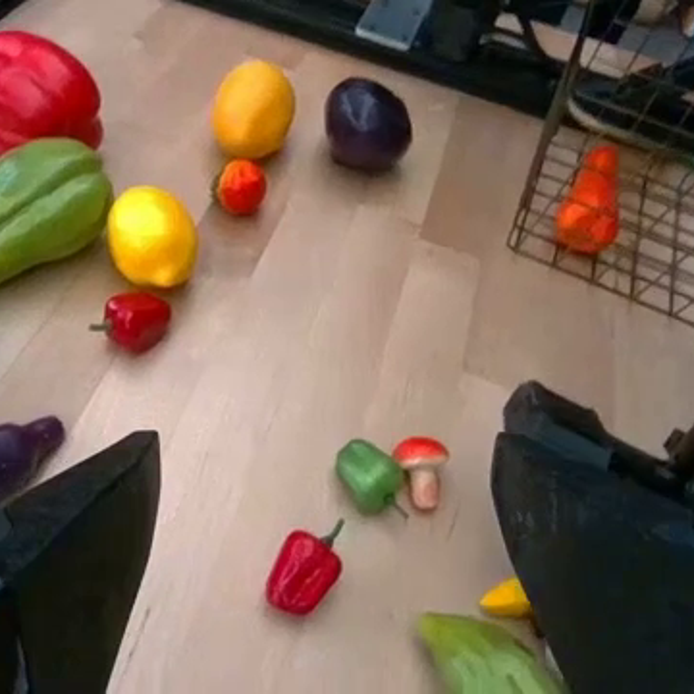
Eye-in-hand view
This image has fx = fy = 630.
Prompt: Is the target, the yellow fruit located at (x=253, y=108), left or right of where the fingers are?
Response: Left.

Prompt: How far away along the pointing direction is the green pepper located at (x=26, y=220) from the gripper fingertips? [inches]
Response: Roughly 9.7in.

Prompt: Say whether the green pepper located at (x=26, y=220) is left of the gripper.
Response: Yes.

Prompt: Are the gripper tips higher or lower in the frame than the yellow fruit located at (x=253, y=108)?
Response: Lower.

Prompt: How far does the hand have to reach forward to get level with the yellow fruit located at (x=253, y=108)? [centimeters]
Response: Roughly 36.4cm.

